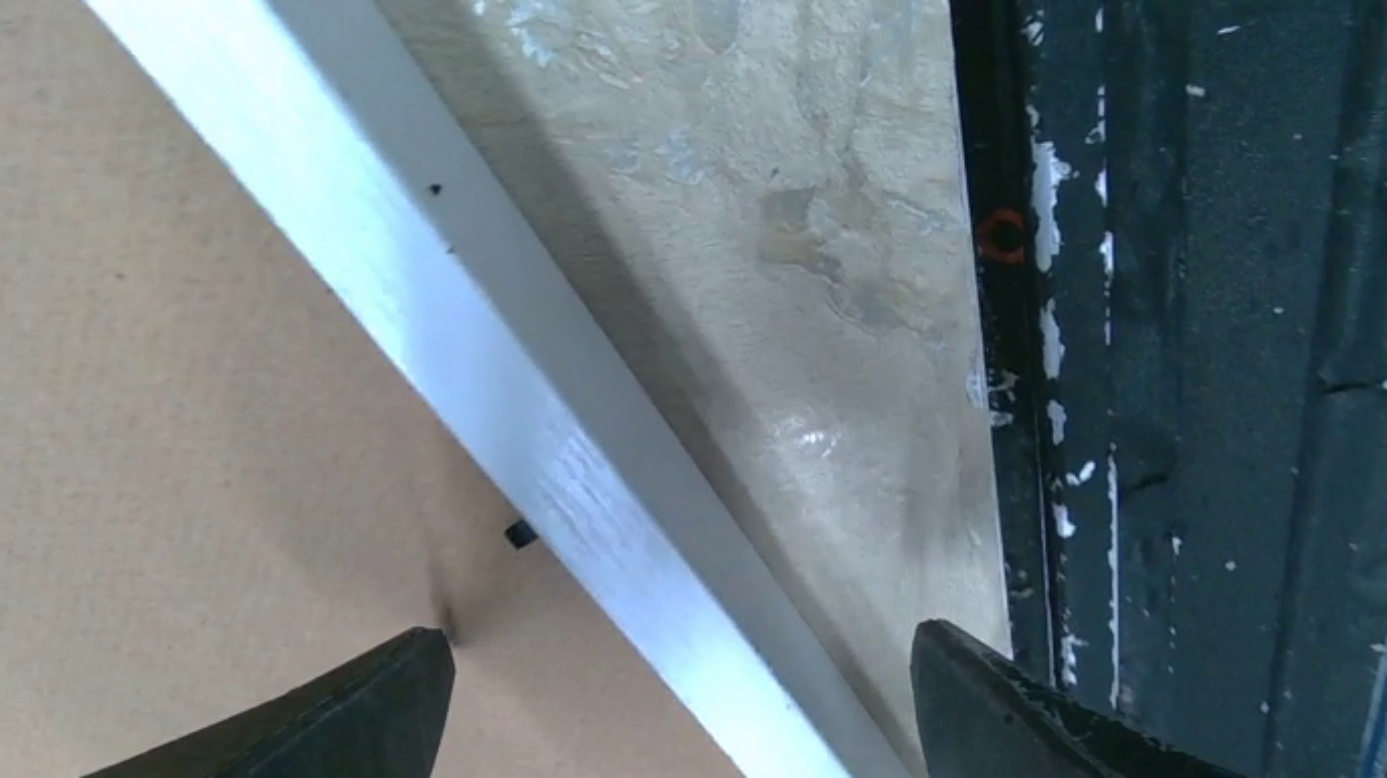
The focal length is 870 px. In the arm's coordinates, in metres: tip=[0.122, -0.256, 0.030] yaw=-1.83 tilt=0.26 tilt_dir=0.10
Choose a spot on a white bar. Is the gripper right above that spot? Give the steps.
White bar: pixel (288, 73)
Spot straight below the gripper: (681, 638)
Offset right in the image ≈ -0.044 m
Offset up in the image ≈ 0.088 m
Image right, in the arm's axes = (cos(yaw), sin(yaw)) = (cos(-1.83), sin(-1.83)) = (-0.256, -0.967)
Image up, in the arm's axes = (-sin(yaw), cos(yaw)) = (0.967, -0.256)
Move = offset right * image right + offset up * image up = -0.044 * (-0.256, -0.967) + 0.088 * (0.967, -0.256) = (0.096, 0.020) m
Goal = tip + move = (0.122, -0.256) + (0.096, 0.020) = (0.218, -0.236) m
Distance to move = sqrt(0.096^2 + 0.020^2) = 0.098 m
Lined up (within 0.02 m)? 0.098 >= 0.02, so no
